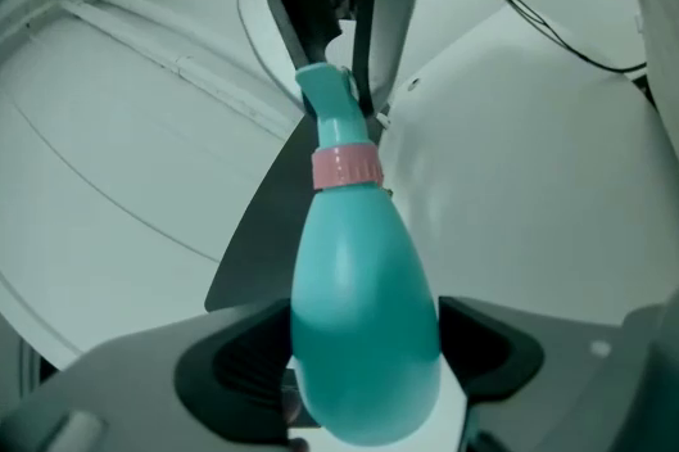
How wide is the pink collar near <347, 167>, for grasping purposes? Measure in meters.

Approx. 0.019 m

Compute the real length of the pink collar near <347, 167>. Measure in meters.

Approx. 0.034 m

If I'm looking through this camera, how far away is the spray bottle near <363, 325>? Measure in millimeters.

Approx. 80 mm

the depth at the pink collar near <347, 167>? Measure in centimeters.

Approx. 9.4 cm

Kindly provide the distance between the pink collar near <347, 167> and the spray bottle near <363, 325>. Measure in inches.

Approx. 3.0 in

